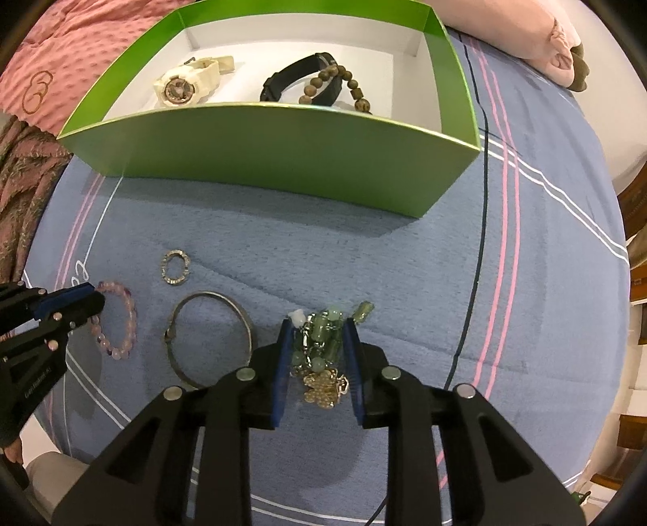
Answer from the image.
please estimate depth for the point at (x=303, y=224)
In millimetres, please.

about 146 millimetres

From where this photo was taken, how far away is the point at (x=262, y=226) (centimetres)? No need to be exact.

about 15 centimetres

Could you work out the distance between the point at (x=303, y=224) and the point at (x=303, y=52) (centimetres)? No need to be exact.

about 19 centimetres

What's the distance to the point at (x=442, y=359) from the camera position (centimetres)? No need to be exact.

about 13 centimetres

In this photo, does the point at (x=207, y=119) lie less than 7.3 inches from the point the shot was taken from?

yep

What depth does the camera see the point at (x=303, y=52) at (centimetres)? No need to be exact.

about 18 centimetres

